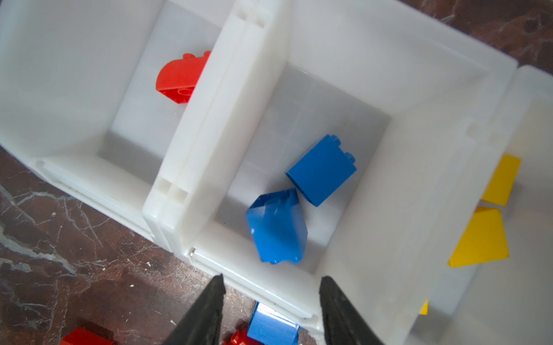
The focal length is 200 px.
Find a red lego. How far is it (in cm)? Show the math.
Position in the image: (179, 79)
Edge pixels: (169, 97), (189, 53)
Apparent size = √((189 − 169)² + (97 − 53)²) = 48 px
Physical size ≈ 3.5 cm
Depth = focal length × physical size ÷ apparent size = 200 × 3.5 ÷ 48 = 14.6 cm
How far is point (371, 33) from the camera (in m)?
0.10
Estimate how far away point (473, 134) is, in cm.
9.0
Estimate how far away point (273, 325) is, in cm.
16.1
